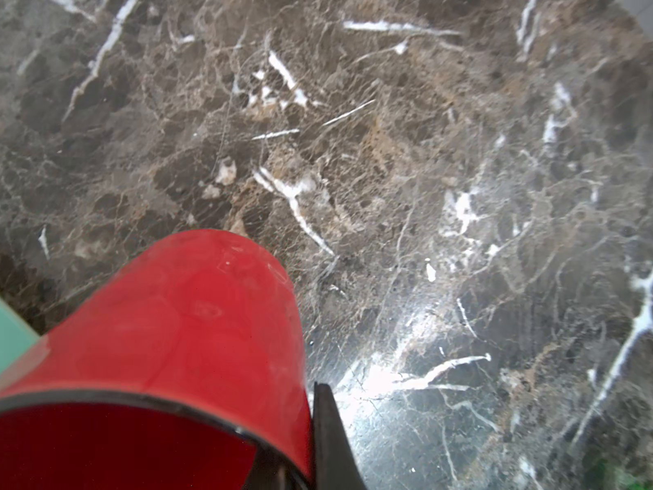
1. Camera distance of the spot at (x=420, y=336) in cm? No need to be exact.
19 cm.
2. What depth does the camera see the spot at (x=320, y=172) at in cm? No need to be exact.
18 cm.
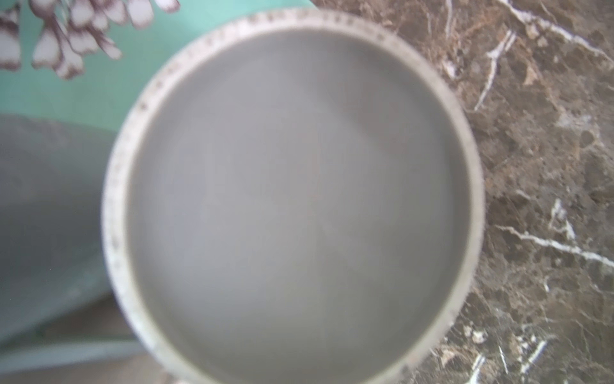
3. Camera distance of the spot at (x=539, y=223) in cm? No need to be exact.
20 cm.
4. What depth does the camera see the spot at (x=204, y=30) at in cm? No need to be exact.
14 cm.
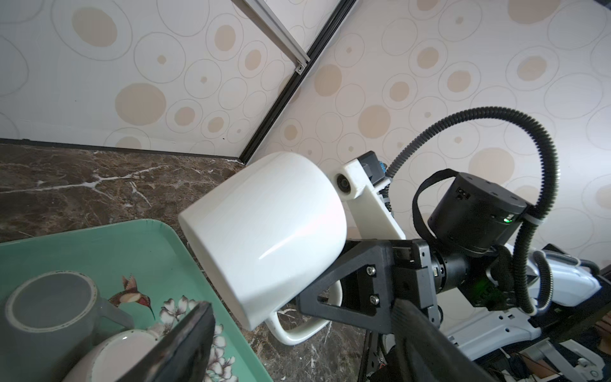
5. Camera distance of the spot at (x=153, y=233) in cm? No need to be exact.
40 cm.
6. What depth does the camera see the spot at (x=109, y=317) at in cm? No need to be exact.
22 cm.
